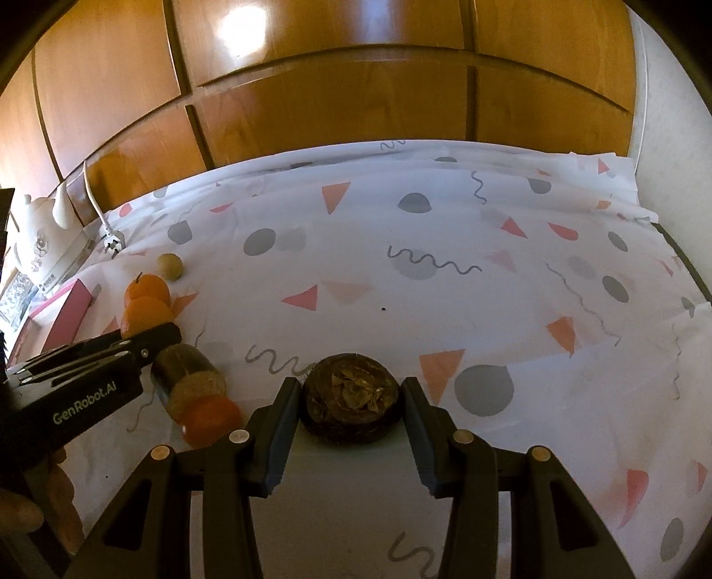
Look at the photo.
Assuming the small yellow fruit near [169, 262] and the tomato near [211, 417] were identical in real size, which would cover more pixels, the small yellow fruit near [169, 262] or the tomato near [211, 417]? the tomato
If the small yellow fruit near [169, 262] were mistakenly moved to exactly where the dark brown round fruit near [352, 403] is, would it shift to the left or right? right
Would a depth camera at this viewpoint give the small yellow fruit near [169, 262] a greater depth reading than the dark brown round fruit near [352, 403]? yes
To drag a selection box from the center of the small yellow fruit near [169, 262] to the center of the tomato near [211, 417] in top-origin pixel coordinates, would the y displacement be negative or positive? positive
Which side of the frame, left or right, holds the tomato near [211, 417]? left
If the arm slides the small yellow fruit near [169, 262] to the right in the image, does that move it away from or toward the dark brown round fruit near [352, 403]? toward
